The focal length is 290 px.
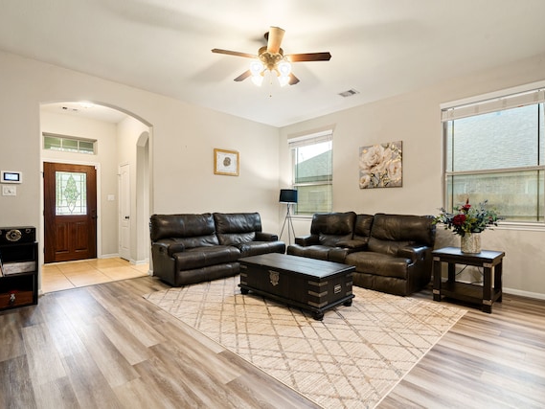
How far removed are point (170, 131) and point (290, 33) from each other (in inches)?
108

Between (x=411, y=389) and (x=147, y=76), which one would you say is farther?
(x=147, y=76)

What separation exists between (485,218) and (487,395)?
2.11 m

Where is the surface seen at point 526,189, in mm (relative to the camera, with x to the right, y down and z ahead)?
(3134, -188, 3612)

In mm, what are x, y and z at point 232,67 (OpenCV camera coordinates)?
(-519, -1763, 3757)

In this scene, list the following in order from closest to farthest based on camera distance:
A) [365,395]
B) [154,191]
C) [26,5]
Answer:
1. [365,395]
2. [26,5]
3. [154,191]

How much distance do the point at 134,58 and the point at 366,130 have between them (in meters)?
3.71

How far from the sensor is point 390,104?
4.78 metres

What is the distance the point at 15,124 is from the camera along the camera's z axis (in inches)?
137

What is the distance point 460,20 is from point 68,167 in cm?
681

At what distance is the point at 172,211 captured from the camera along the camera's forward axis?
4942mm

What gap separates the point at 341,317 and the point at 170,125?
397 centimetres

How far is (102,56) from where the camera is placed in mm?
3467

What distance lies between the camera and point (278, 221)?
262 inches

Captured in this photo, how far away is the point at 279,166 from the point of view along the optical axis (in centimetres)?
668

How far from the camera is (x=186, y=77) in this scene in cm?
404

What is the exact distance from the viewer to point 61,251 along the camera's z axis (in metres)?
5.80

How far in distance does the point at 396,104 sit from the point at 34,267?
17.8 ft

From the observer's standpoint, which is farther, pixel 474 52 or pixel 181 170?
pixel 181 170

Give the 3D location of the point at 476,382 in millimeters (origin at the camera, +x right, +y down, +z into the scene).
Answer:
(1313, 1148, 1882)

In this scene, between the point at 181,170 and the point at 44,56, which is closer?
the point at 44,56

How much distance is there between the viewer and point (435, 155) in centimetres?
429

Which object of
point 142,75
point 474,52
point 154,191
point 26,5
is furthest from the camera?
point 154,191
